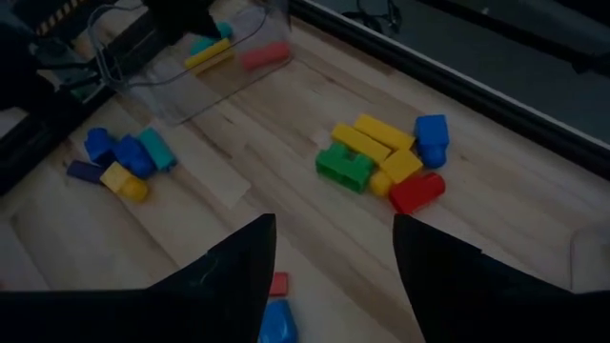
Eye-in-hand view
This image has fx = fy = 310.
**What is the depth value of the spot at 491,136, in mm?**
377mm

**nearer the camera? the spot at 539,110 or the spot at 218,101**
the spot at 218,101

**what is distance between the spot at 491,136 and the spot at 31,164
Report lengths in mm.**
665mm

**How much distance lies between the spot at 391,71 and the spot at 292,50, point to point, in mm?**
156mm

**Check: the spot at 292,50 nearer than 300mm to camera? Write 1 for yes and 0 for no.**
0

